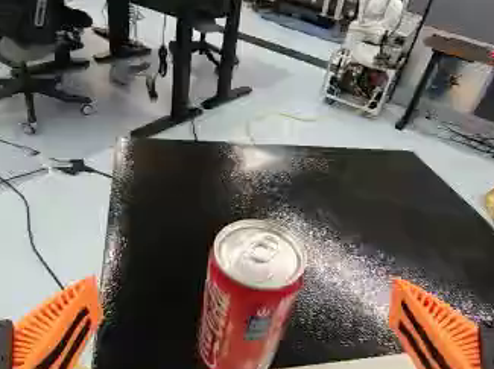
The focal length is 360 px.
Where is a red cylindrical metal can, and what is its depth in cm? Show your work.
Position in the image: (240, 324)
Opposite edges: (204, 295), (291, 307)
Size in pixels = sqrt((291 - 204)^2 + (307 - 295)^2) = 88 px
Actual size: about 5.3 cm
Distance = focal length * actual size / size in pixels = 360 * 5.3 / 88 = 21.7 cm
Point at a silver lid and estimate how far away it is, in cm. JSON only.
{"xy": [259, 252], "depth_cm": 21.3}
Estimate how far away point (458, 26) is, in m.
2.920
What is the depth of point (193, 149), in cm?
51.0
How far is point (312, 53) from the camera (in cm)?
427.7
